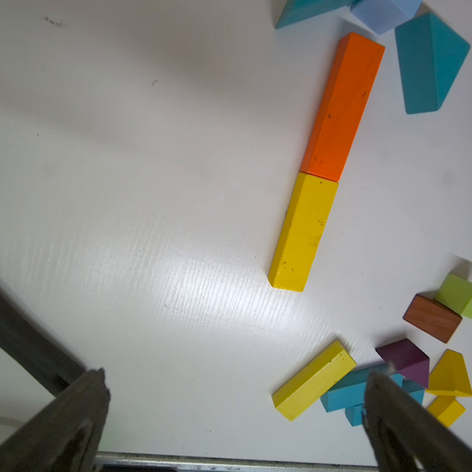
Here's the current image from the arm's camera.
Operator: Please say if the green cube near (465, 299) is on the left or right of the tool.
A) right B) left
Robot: A
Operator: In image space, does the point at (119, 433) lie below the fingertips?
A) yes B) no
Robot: A
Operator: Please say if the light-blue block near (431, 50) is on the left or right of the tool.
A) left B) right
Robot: B
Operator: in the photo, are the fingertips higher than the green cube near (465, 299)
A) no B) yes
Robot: A
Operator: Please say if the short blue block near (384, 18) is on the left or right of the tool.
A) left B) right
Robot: B
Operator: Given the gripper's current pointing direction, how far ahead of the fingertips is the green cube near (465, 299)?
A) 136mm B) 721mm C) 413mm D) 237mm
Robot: A
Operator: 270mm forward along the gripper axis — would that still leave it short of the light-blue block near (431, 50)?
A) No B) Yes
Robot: A
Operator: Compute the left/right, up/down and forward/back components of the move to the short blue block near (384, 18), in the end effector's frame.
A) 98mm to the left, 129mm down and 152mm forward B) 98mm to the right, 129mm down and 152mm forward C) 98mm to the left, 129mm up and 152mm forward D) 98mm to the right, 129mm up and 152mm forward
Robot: D
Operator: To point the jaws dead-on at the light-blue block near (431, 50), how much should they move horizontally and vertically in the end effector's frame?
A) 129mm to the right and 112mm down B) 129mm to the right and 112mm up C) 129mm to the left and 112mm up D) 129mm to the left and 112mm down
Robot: B
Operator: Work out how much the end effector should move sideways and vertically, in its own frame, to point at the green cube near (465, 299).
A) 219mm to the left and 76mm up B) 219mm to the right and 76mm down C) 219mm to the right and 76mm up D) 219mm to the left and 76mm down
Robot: B
